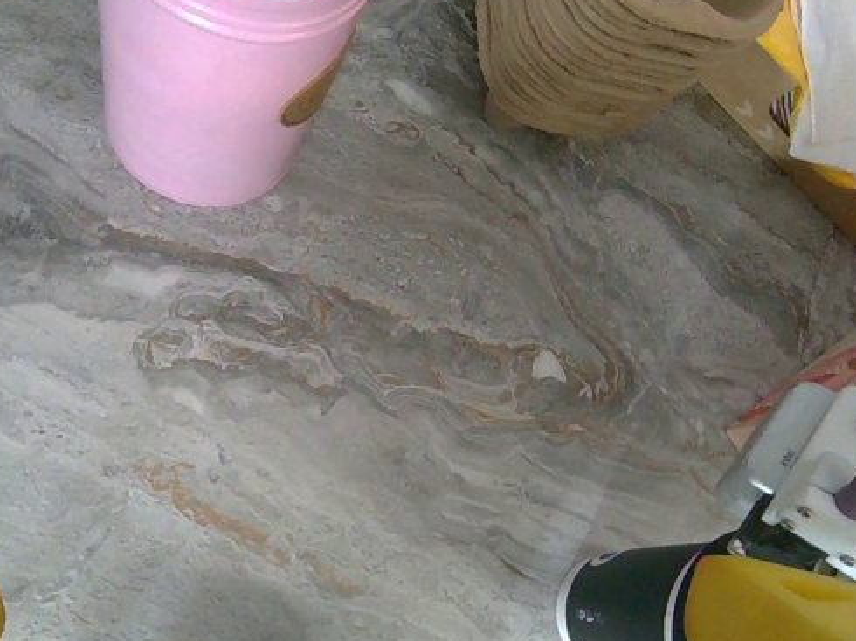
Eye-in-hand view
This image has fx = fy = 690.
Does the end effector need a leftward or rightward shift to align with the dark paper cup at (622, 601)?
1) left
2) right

2)

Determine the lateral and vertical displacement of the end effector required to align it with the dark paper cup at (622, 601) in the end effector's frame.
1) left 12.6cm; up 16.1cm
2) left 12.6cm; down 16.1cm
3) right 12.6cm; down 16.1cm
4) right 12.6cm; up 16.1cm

3)

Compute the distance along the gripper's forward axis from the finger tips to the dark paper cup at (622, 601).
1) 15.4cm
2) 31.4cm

1)

